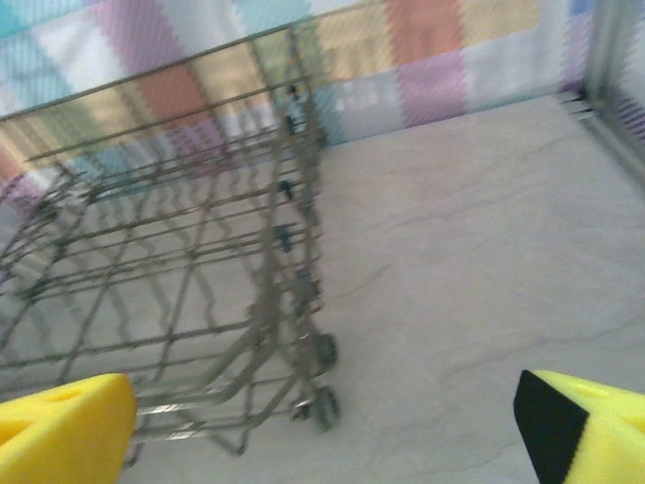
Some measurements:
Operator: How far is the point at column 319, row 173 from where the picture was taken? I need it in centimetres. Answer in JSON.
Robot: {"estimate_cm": 53.3}
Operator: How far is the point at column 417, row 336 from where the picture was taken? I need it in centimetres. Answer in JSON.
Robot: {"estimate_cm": 33.2}
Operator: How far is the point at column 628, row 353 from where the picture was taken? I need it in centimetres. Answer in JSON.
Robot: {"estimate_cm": 27.7}
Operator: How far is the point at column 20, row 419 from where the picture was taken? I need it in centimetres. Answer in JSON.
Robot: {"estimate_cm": 7.0}
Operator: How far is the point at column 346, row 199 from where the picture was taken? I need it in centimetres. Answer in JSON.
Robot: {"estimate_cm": 48.2}
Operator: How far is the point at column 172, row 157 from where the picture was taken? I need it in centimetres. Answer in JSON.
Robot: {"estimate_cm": 62.1}
